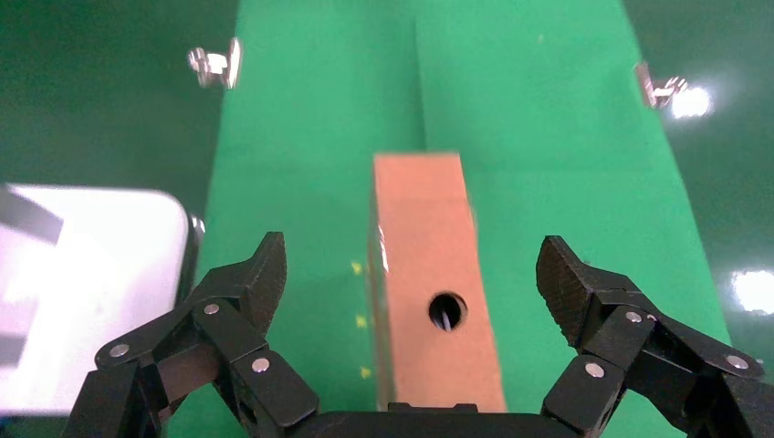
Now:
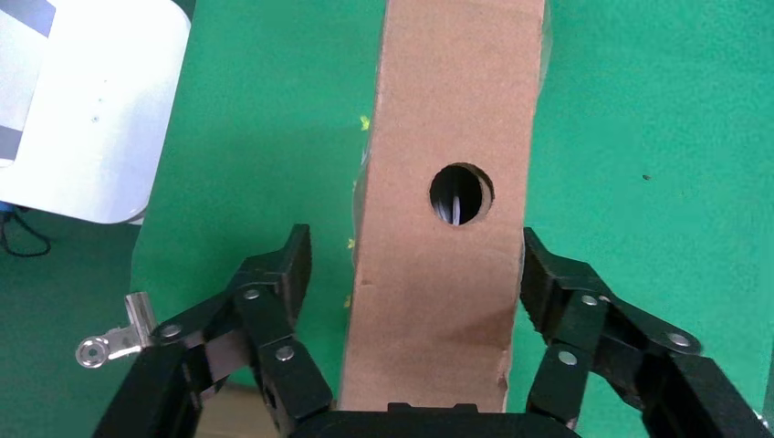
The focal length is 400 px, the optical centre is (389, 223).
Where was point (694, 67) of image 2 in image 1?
[597, 178]
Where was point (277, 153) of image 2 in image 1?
[289, 311]
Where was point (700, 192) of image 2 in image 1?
[639, 268]
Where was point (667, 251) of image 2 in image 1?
hidden
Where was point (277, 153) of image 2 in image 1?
[290, 311]
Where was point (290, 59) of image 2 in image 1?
[290, 233]
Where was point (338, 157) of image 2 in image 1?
[342, 303]
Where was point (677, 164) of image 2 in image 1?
[613, 250]
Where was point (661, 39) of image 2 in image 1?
[566, 164]
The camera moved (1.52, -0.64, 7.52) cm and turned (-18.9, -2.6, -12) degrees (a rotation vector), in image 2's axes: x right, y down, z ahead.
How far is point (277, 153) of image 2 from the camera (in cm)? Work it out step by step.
Same point in image 1: (289, 311)
Lens distortion: small
Without the rotation = (289, 311) rotated by (18.9, 2.6, 12) degrees = (307, 158)
Parallax in x = 307 - 277 = 30 px
Pixels from centre = 307 - 389 = -82 px
Depth = (focal length * move right - pixels from centre * move ahead) / parallax = (400 * 1.52 - (-82) * 7.52) / 30 = (608 - (-616.64)) / 30 = 1224.64 / 30 = 40.8 cm
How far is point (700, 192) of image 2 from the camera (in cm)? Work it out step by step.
Same point in image 1: (639, 268)
Lens distortion: small
Without the rotation = (639, 268) rotated by (18.9, 2.6, 12) degrees = (662, 190)
Parallax in x = 662 - 700 = -38 px
Pixels from centre = 662 - 389 = 273 px
Depth = (focal length * move right - pixels from centre * move ahead) / parallax = (400 * 1.52 - 273 * 7.52) / (-38) = (608 - 2052.96) / (-38) = -1444.96 / (-38) = 38.0 cm
